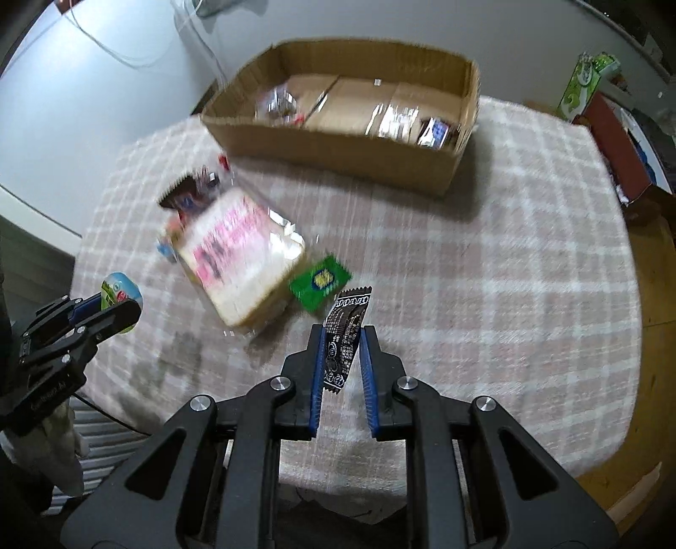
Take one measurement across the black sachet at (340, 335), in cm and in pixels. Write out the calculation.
True span ~ 5.1 cm
Edges: (326, 389), (353, 288)
Apparent span = sqrt((353 - 326)**2 + (389 - 288)**2) = 105 px
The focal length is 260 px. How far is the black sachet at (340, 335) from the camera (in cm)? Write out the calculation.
Distance = focal length * true span / apparent span = 260 * 5.1 / 105 = 12.6 cm
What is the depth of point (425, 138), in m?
0.195
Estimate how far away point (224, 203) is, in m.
0.189
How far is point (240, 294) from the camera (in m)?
0.168
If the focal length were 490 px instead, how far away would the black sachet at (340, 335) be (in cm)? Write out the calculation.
Distance = focal length * true span / apparent span = 490 * 5.1 / 105 = 23.8 cm
